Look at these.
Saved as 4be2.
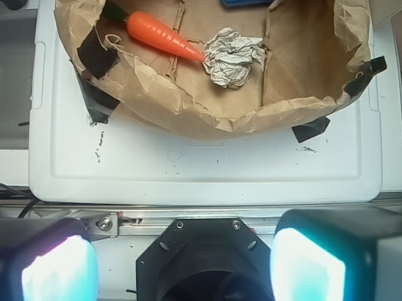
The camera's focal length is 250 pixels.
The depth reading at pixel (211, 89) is 29.0 cm.
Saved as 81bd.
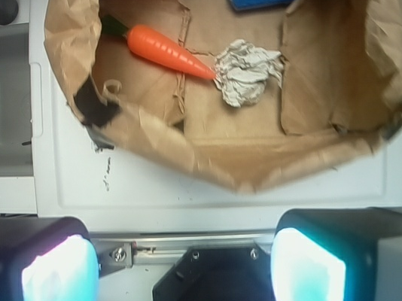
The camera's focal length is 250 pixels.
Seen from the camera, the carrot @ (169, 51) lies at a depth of 23.8 cm.
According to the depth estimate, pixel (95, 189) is 26.2 cm from the camera.
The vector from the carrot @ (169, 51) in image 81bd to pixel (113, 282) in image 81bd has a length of 27.6 cm.
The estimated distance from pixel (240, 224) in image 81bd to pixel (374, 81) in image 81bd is 17.9 cm.
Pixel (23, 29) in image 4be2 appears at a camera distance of 31.2 cm.
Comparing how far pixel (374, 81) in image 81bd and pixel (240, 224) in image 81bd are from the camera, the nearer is pixel (374, 81) in image 81bd.
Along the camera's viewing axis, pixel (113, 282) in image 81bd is 29.2 cm out.
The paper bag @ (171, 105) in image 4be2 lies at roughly 15.9 cm from the camera.
